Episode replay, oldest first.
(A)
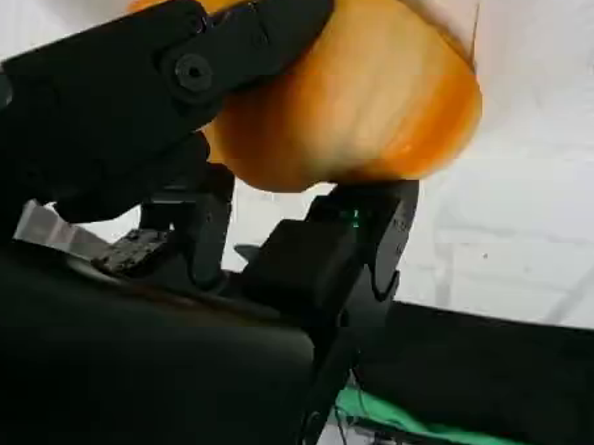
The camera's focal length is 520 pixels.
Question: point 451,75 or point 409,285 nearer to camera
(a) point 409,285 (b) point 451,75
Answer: b

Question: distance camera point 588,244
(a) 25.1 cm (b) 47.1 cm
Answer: a

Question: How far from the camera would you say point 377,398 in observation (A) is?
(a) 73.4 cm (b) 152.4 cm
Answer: a

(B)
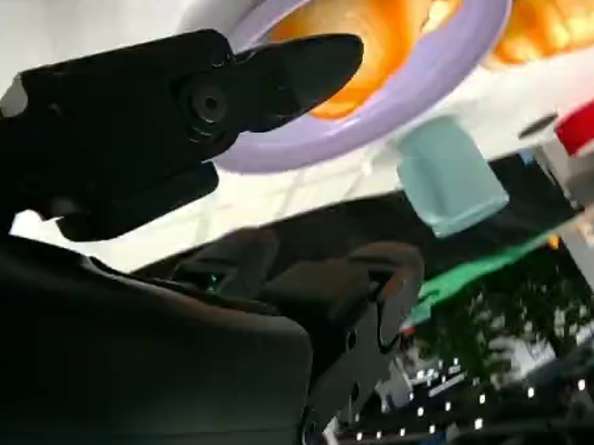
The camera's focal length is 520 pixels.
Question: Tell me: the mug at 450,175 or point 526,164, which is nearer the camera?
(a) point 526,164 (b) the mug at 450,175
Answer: b

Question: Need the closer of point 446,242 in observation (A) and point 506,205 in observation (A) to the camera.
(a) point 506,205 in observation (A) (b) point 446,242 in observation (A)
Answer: a

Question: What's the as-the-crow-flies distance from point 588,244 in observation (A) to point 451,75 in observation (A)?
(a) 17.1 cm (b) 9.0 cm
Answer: a

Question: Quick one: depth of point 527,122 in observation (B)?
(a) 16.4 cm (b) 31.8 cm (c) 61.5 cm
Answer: c

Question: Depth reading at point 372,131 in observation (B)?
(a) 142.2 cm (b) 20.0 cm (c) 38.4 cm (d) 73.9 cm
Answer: c

